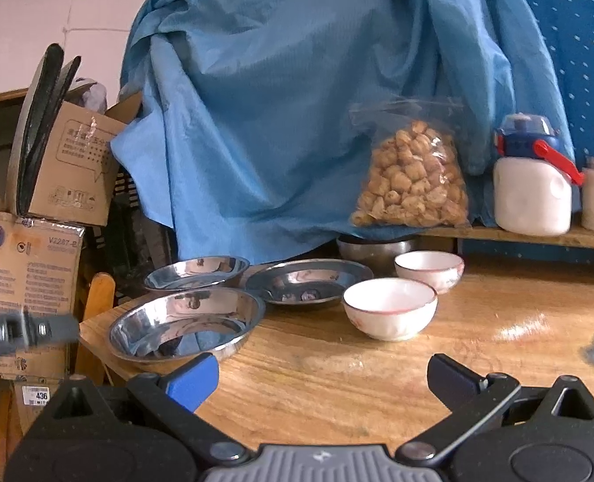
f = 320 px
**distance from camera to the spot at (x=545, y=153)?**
The spot at (x=545, y=153) sits about 11.8 inches away.

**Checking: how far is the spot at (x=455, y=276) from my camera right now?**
13.8 inches or so.

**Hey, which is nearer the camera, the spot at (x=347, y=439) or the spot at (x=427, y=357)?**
That's the spot at (x=347, y=439).

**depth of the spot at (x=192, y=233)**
The depth is 21.6 inches.

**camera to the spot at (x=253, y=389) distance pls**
Close to 9.1 inches.

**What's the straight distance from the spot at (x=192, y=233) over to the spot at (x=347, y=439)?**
roughly 18.0 inches

